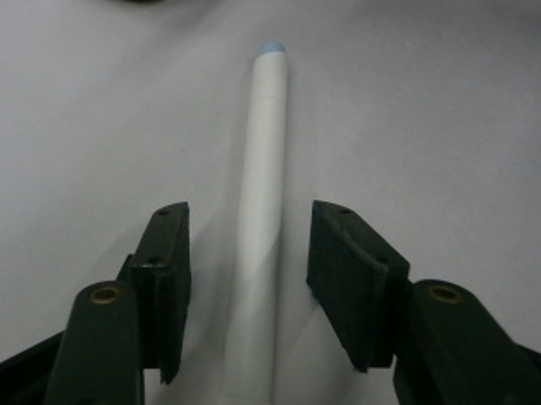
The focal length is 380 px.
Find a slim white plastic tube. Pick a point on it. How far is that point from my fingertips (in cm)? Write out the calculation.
Where the fingertips would meet: at (252, 231), depth ≈ 11.4 cm
Slim white plastic tube: at (252, 323), depth ≈ 10.5 cm
Forward = object depth − fingertip depth = 10.5 − 11.4 = -0.9 cm
Right of the fingertips ≈ -0.1 cm
Down from the fingertips ≈ 2.5 cm
Distance = √(forward² + right² + down²) = √((-0.9)² + (-0.1)² + 2.5²) = 2.7 cm
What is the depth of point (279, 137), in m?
0.133
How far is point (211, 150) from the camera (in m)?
0.136
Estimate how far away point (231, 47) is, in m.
0.159
